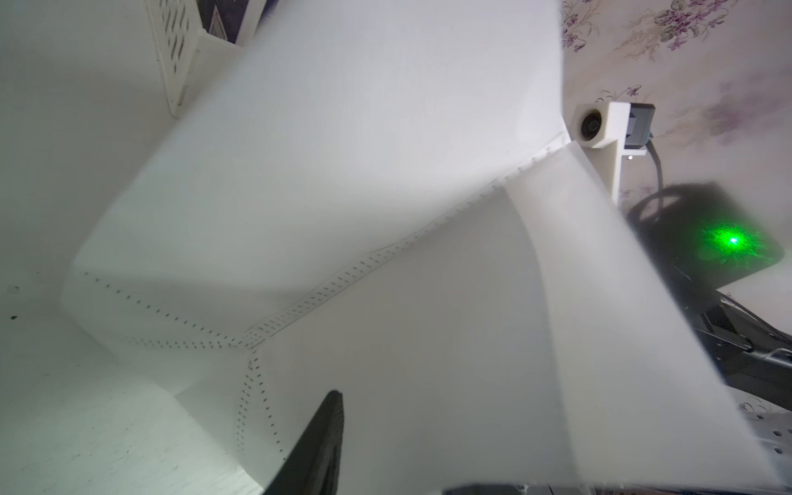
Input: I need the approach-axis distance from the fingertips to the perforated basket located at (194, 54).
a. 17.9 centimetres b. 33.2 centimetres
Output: a
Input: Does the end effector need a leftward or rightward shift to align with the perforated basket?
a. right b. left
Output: b
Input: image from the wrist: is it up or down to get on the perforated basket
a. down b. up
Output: b
